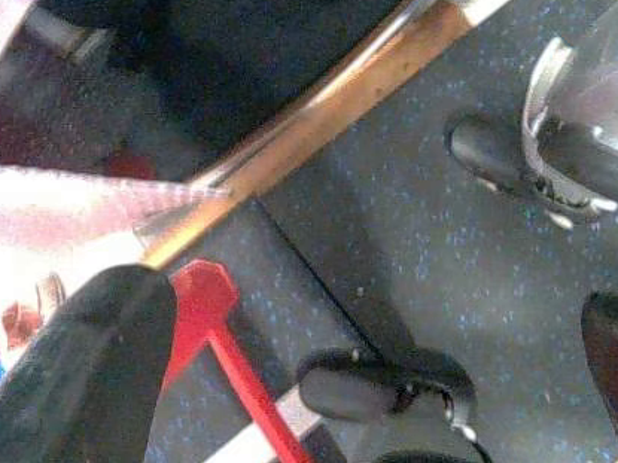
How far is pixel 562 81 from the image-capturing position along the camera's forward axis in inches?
11.15

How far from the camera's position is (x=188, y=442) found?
645 millimetres

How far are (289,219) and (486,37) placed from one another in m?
0.297

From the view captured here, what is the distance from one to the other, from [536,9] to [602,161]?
43.8cm

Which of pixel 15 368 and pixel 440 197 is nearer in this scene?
pixel 15 368

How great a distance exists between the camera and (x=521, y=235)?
0.644 m

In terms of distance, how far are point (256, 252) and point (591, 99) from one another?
0.459 m

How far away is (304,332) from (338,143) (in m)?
0.211

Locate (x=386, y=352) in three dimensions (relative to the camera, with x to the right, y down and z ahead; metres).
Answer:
(0.084, 0.130, 0.661)

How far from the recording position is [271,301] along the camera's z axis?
0.669 m

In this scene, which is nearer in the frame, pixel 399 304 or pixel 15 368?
pixel 15 368

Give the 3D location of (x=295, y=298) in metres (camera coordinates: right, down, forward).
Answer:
(-0.014, 0.072, 0.668)

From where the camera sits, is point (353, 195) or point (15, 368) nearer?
point (15, 368)

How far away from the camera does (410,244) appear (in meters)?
0.661

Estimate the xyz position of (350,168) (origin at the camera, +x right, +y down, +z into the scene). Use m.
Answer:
(0.046, -0.070, 0.670)

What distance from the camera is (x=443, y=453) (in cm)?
30.1

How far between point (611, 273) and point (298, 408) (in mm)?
361

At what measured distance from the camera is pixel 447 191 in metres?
0.658

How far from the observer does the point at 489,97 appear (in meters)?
0.657

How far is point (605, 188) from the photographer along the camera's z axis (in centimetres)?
29.9

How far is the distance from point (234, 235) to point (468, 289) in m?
0.261
